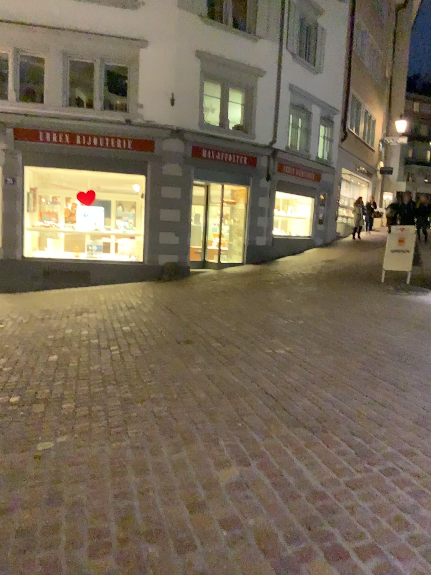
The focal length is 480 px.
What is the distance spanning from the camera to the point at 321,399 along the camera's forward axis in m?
3.35

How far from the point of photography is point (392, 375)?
381 cm

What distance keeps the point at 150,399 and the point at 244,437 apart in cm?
100

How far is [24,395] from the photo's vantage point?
12.7 ft

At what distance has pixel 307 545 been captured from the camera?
1845 mm

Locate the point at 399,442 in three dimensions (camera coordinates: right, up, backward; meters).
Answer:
(1.03, -0.90, -2.64)

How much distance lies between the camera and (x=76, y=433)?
119 inches

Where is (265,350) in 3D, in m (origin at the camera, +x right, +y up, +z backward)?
(0.50, -0.69, -4.77)

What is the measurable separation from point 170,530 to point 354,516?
0.78m

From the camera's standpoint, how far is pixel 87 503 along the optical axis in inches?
87.9

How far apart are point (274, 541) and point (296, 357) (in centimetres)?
266

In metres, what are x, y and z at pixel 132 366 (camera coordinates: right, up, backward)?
(-0.78, -0.81, -4.53)

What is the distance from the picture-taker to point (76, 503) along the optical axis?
2.24 meters

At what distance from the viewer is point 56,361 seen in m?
4.85

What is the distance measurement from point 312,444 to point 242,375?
55.0 inches

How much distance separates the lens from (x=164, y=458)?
262cm

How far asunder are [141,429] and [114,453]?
341 mm
